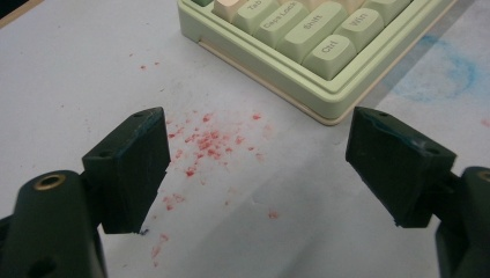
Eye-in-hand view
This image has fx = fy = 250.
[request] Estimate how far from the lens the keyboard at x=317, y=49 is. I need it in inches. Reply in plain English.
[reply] The camera is separated from the keyboard at x=317, y=49 by 5.0 inches.
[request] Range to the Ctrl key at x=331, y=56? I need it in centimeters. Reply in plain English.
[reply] Seen from the camera, the Ctrl key at x=331, y=56 lies at a depth of 12.1 centimeters.
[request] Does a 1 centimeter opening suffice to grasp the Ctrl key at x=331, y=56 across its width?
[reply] nope
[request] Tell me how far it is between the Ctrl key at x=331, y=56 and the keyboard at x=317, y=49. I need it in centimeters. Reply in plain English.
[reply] From the Ctrl key at x=331, y=56 to the keyboard at x=317, y=49 it is 0.9 centimeters.
